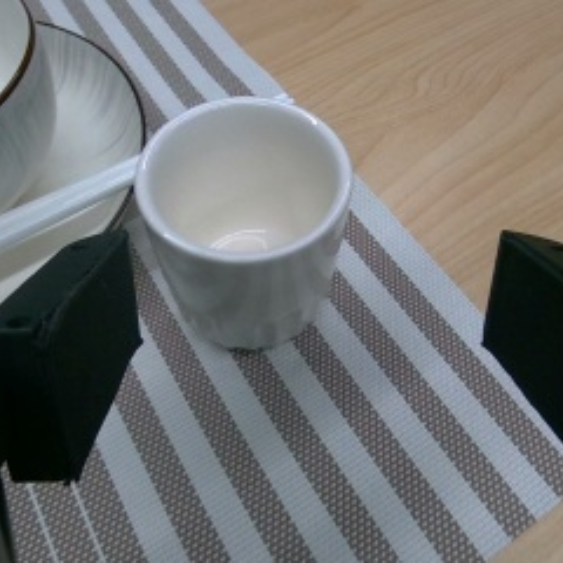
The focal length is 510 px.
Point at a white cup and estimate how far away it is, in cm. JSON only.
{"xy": [247, 216], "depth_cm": 20.2}
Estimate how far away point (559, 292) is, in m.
0.087
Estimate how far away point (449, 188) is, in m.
0.236
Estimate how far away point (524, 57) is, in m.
0.283
